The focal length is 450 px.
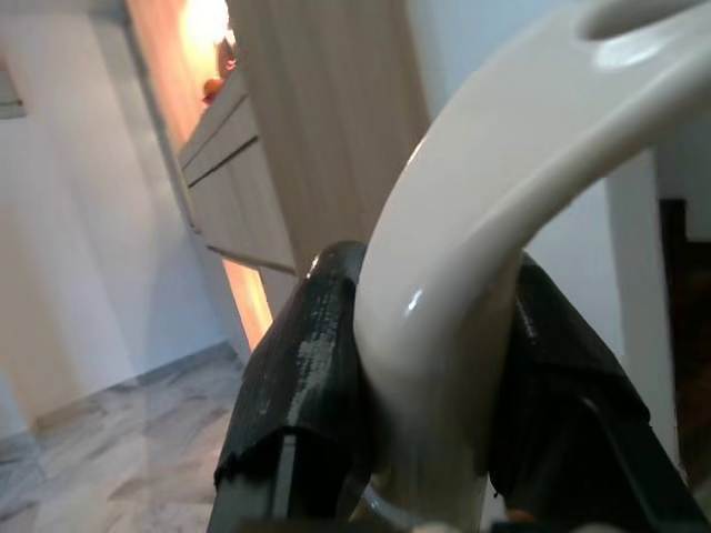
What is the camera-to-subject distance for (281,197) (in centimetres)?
93.9

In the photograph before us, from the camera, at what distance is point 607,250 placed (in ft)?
2.729

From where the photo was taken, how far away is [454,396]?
0.198 feet

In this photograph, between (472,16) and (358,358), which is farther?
(472,16)

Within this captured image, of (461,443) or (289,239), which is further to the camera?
(289,239)

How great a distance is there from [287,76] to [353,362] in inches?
36.51

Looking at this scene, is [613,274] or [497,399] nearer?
[497,399]

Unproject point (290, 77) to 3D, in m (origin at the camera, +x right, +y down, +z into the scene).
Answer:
(-0.131, -0.368, 0.903)

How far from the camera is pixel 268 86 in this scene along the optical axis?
89.1cm

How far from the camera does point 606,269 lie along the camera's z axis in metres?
0.843

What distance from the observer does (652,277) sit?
2.848 ft

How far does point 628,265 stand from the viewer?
2.747 feet

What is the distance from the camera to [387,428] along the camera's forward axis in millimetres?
64

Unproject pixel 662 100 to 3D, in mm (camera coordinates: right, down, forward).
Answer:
(37, -19, 54)

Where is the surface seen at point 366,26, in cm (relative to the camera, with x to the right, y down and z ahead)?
(2.1, -50.1, 96.0)

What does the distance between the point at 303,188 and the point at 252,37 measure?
30.5 cm

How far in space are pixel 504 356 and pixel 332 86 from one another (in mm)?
962

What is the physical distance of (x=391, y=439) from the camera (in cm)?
6.5

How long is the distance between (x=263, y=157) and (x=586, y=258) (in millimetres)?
669
